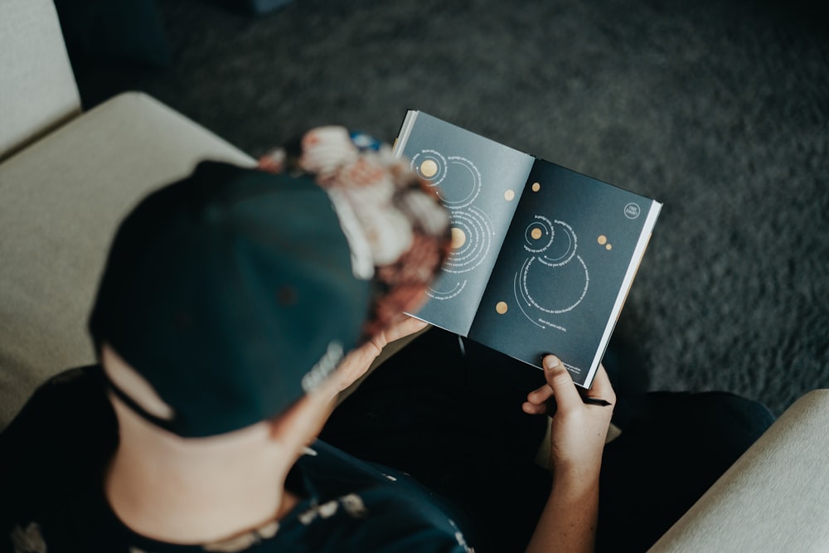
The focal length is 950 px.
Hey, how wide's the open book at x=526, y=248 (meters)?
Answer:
0.324 m or so.
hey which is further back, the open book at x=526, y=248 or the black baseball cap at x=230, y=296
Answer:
Looks like the open book.
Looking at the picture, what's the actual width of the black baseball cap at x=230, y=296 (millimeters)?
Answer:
The black baseball cap at x=230, y=296: about 169 mm.
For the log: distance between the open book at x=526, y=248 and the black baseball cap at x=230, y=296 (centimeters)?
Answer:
roughly 46.5 cm
